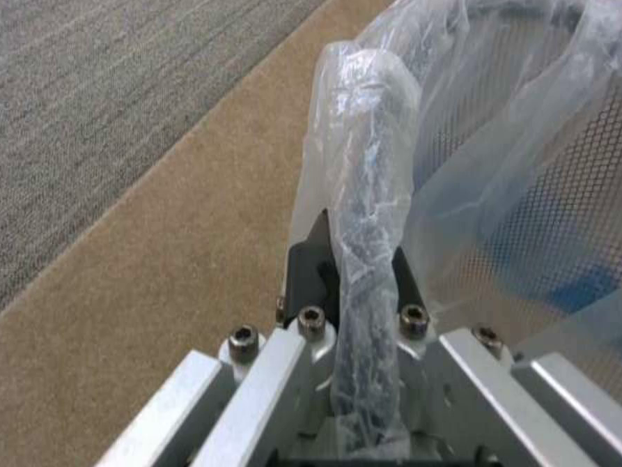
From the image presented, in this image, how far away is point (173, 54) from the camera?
59.3 centimetres

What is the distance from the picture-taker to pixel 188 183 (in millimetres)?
477

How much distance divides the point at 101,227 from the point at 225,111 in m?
0.233

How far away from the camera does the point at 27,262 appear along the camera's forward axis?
1.264ft

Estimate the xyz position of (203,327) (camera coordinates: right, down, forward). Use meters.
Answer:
(-0.123, 0.082, 0.391)

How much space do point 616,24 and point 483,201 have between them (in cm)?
8.0

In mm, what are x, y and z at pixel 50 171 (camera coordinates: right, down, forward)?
(-344, -62, 443)

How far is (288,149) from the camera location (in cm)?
54.6

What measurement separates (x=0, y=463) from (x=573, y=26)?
18.83 inches

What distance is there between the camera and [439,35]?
0.132 m

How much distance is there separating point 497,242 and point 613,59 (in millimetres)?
88

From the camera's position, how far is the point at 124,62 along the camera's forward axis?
561mm

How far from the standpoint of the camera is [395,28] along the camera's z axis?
0.123m

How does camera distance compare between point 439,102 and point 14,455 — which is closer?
point 439,102

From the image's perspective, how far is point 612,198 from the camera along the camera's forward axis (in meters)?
0.170

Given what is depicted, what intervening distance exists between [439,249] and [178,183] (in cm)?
37.6

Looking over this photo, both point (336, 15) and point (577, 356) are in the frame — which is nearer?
point (577, 356)

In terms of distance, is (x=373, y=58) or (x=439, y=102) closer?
(x=373, y=58)

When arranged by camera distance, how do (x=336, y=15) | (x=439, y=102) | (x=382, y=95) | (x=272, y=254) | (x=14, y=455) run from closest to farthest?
(x=382, y=95), (x=439, y=102), (x=14, y=455), (x=272, y=254), (x=336, y=15)

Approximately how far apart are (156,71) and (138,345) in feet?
1.191

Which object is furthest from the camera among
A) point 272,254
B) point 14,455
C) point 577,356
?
point 272,254

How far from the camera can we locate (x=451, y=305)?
0.238 meters

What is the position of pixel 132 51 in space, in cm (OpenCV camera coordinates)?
(-30.3, -23.2, 57.6)
